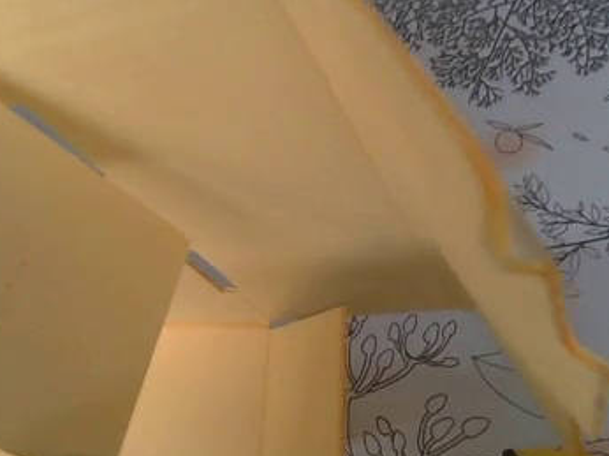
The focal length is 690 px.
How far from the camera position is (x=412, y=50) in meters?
0.195

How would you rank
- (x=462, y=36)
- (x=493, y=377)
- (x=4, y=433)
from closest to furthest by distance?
(x=4, y=433), (x=493, y=377), (x=462, y=36)

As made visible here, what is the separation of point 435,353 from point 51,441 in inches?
4.05

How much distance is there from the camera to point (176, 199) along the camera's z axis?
4.20 inches

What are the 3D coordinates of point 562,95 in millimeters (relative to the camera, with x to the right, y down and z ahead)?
(66, -34, 178)

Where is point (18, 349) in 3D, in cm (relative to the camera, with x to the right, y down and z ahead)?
(-3.2, 1.4, 7.7)

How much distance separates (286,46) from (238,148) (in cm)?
2.1

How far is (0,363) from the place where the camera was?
0.075m

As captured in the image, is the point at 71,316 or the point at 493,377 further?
the point at 493,377

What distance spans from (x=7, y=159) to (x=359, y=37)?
0.043 metres

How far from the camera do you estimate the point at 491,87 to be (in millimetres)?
184

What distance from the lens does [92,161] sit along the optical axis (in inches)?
3.86

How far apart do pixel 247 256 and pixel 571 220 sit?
0.085 metres

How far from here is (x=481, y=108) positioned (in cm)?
18.2

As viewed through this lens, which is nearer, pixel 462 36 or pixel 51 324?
pixel 51 324

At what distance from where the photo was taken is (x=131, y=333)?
9.1cm

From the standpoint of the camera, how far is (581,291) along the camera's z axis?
15.8 cm

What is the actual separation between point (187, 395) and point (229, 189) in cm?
7.1

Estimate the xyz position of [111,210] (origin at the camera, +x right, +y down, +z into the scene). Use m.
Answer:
(-0.026, -0.002, 0.090)

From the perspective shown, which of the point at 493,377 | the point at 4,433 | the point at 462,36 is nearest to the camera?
the point at 4,433

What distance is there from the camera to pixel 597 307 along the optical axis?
15.6 cm

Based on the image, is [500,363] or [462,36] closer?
[500,363]
